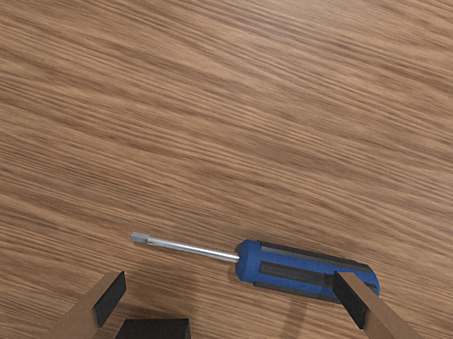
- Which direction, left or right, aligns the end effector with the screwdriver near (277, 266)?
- Right, as far as I can tell.
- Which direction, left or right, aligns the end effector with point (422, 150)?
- Right, as far as I can tell.
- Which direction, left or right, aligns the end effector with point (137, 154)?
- Left, as far as I can tell.
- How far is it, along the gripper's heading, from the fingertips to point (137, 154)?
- It's 27 mm.
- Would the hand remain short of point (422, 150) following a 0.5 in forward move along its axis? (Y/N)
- Y
